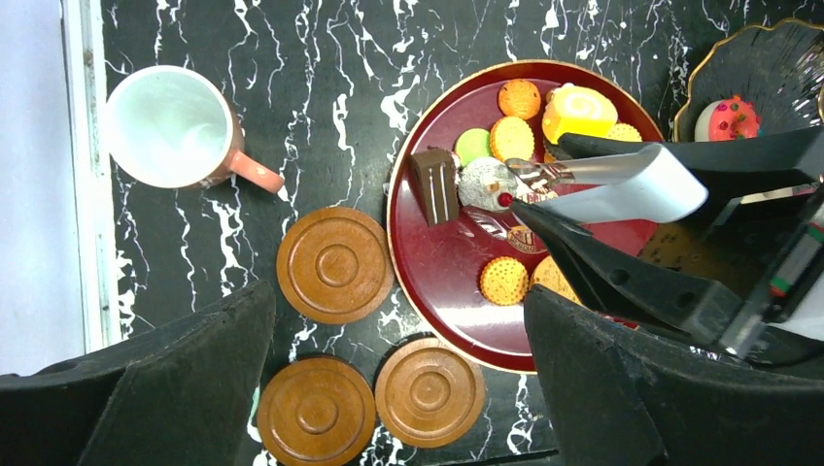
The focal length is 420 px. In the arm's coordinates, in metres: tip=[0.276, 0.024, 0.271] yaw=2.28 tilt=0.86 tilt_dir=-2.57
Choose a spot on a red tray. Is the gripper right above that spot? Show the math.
Red tray: at (441, 254)
Spot straight below the gripper: (357, 249)
Offset right in the picture ≈ 0.082 m
Offset up in the picture ≈ -0.006 m
Picture right, in the arm's axes = (cos(yaw), sin(yaw)) = (cos(2.28), sin(2.28)) = (-0.651, 0.759)
Picture up, in the arm's axes = (-sin(yaw), cos(yaw)) = (-0.759, -0.651)
Move = offset right * picture right + offset up * picture up = 0.082 * (-0.651, 0.759) + (-0.006) * (-0.759, -0.651) = (-0.049, 0.066) m
Goal = tip + move = (0.276, 0.024) + (-0.049, 0.066) = (0.227, 0.090) m
Length of the move = sqrt((-0.049)^2 + 0.066^2) = 0.082 m
Lined up (within 0.02 m)? 0.082 >= 0.02, so no
